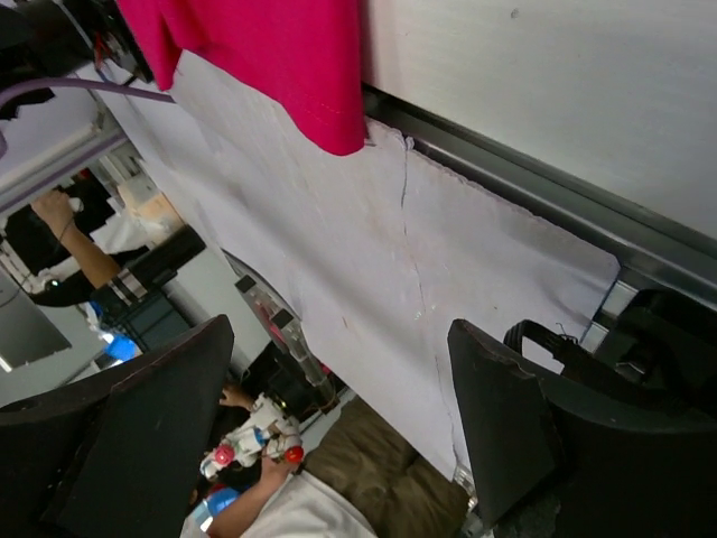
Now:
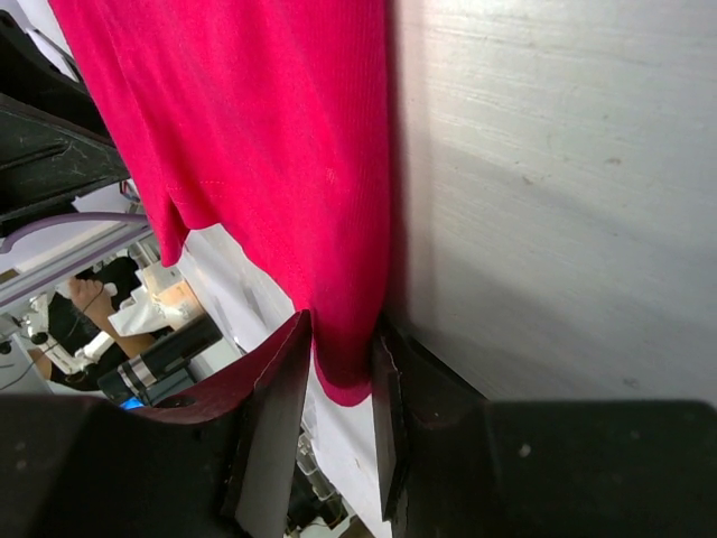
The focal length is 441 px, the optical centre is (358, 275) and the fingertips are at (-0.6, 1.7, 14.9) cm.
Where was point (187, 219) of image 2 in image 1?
[178, 36]
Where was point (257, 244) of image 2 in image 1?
[245, 55]
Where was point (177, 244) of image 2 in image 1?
[169, 70]
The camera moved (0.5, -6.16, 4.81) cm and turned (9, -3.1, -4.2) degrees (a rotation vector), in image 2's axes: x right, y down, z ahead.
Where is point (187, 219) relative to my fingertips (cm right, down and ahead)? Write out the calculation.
Match in image 1: (178, 36)
Lens distortion: small
With the camera's turn undone = (178, 36) rotated by (-9, 3.1, 4.2) degrees = (230, 112)
Disparity in y = 112 - 219 = -107 px
Pixels from centre = 112 - 275 = -163 px
Depth = (focal length * move down - pixels from centre * move ahead) / disparity = (441 * (-6.16) - (-163) * 4.81) / (-107) = (-2716.56 - (-784.03)) / (-107) = -1932.53 / (-107) = 18.1 cm
Right of the camera = (x - centre x) * depth / focal length = (187 - 358) * 18.1 / 441 = -7.0 cm
Down from the camera = (y - centre y) * depth / focal length = (219 - 275) * 18.1 / 441 = -2.3 cm
From the fingertips = (right, down, depth) - fingertips = (-7.0, -2.3, 18.1) - (-0.6, 1.7, 14.9) = (-6.4, -4.0, 3.2) cm
Between the fingers? no
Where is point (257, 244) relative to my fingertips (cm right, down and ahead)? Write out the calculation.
Match in image 1: (245, 55)
Lens distortion: small
With the camera's turn undone = (245, 55) rotated by (-9, 3.1, 4.2) degrees = (289, 132)
Disparity in y = 132 - 244 = -112 px
Pixels from centre = 132 - 275 = -143 px
Depth = (focal length * move down - pixels from centre * move ahead) / disparity = (441 * (-6.16) - (-143) * 4.81) / (-112) = (-2716.56 - (-687.83)) / (-112) = -2028.73 / (-112) = 18.1 cm
Right of the camera = (x - centre x) * depth / focal length = (257 - 358) * 18.1 / 441 = -4.1 cm
Down from the camera = (y - centre y) * depth / focal length = (244 - 275) * 18.1 / 441 = -1.3 cm
From the fingertips = (right, down, depth) - fingertips = (-4.1, -1.3, 18.1) - (-0.6, 1.7, 14.9) = (-3.5, -3.0, 3.2) cm
Between the fingers? no
